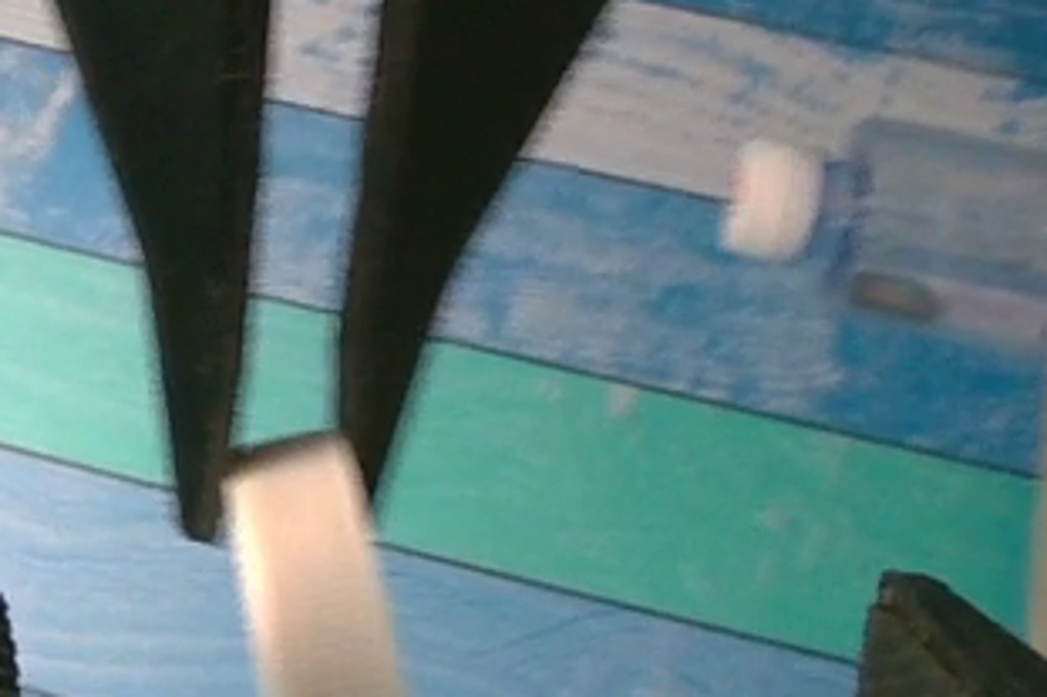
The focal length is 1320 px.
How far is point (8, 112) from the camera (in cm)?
64.0
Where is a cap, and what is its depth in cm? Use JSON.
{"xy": [324, 634], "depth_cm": 11.3}
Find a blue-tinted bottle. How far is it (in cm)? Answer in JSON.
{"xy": [1025, 234], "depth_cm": 33.2}
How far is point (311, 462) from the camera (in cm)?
12.2
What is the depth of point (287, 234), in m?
0.619
